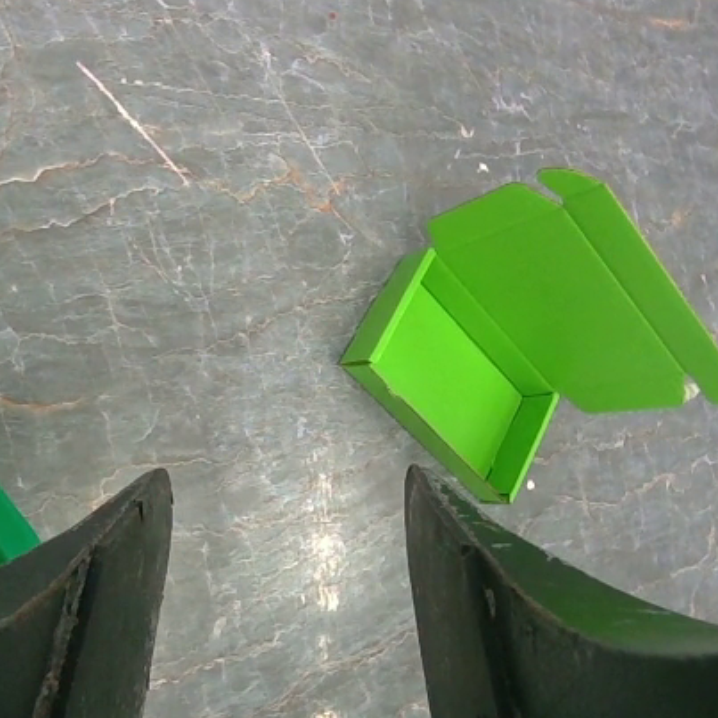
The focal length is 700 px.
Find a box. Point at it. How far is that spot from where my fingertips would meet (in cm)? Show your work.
Where the fingertips would meet: at (285, 490), depth ≈ 14.9 cm
Box: at (540, 298), depth ≈ 36.1 cm
Forward = object depth − fingertip depth = 36.1 − 14.9 = 21.2 cm
Right of the fingertips ≈ 12.9 cm
Down from the fingertips ≈ -7.1 cm
Total distance = √(forward² + right² + down²) = √(21.2² + 12.9² + (-7.1)²) = 25.8 cm
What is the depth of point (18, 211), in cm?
28.4
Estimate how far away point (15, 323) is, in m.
0.28
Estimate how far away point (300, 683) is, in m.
0.33
